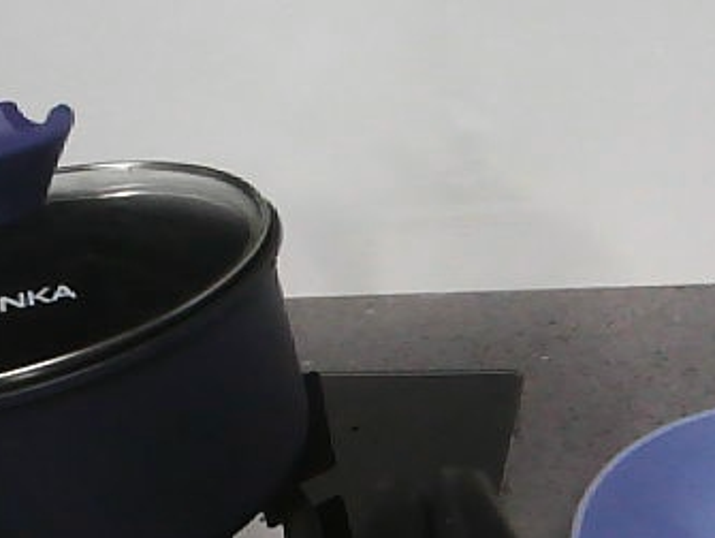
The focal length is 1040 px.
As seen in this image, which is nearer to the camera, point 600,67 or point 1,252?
point 1,252

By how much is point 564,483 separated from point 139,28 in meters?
0.353

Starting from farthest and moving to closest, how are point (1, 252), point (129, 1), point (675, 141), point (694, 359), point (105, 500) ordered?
1. point (129, 1)
2. point (675, 141)
3. point (694, 359)
4. point (1, 252)
5. point (105, 500)

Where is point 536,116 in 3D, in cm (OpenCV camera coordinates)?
(10.0, -8.6, 57.9)

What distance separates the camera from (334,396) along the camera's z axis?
1.789ft

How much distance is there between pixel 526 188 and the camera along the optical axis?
23.59 inches

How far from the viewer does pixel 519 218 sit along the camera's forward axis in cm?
60.8

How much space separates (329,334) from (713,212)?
0.762 feet

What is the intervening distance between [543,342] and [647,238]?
94 mm

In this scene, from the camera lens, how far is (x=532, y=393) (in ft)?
1.716

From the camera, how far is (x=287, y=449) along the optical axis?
37.0cm

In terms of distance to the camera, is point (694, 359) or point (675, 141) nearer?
point (694, 359)

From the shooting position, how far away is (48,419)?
30.2 cm

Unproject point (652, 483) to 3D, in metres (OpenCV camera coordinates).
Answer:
(0.101, 0.074, 0.352)

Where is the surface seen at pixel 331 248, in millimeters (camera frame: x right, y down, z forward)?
(-16, -13, 647)

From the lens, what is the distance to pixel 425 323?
23.92 inches

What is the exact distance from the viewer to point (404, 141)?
60.4cm

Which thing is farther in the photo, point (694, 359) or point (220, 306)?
point (694, 359)

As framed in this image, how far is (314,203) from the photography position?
636mm

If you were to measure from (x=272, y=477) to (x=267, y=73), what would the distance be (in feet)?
1.002

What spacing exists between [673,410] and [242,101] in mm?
301

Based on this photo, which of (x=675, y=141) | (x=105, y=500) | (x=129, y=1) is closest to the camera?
(x=105, y=500)

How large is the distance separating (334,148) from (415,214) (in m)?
0.062
